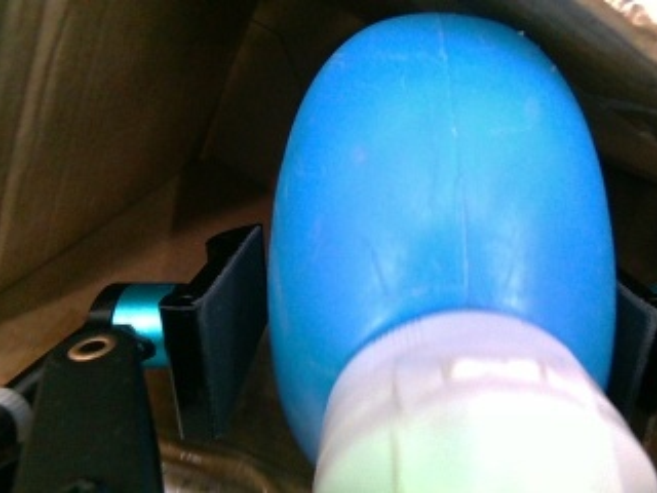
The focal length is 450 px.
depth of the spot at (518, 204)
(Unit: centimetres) ~5.8 cm
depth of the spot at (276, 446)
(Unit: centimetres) ~9.5 cm
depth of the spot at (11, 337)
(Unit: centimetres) ~8.9 cm
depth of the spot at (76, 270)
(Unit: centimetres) ~11.4 cm
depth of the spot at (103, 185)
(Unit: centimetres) ~12.3 cm
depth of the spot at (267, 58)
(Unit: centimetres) ~21.2 cm
